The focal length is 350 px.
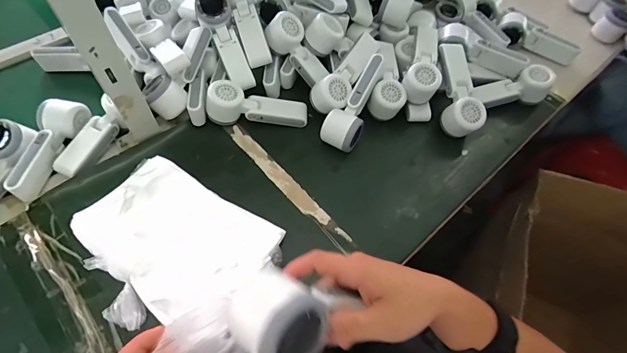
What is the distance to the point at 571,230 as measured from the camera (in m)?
0.935

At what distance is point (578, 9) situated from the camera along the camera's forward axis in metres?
0.809

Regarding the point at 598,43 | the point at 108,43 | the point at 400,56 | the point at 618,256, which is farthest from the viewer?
the point at 618,256

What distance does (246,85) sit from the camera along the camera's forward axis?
1.988 feet

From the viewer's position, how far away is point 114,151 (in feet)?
1.843

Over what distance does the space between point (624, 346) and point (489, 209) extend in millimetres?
549

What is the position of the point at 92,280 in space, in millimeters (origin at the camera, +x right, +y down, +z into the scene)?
(-283, 133, 447)

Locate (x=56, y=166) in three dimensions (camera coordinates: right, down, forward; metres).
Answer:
(-0.383, -0.016, 0.520)

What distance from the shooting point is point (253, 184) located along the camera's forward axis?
21.51 inches

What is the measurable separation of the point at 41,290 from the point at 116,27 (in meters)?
0.413

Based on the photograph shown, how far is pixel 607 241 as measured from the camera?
892 mm

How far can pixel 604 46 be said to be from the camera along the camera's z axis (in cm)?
74.8

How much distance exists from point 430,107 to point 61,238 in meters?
0.608

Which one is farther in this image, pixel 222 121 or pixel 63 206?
pixel 222 121

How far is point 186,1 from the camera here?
2.096 feet

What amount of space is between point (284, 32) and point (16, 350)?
57.0 cm

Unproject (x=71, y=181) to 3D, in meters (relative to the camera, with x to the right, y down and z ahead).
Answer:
(-0.356, 0.008, 0.513)

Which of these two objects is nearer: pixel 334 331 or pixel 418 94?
pixel 334 331

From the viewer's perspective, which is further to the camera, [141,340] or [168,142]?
[168,142]

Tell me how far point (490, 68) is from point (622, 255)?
655 mm

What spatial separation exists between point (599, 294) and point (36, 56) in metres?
1.504

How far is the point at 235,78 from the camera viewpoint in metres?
0.597

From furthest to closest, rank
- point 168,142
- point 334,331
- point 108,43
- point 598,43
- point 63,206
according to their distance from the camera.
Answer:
point 598,43 → point 168,142 → point 63,206 → point 108,43 → point 334,331
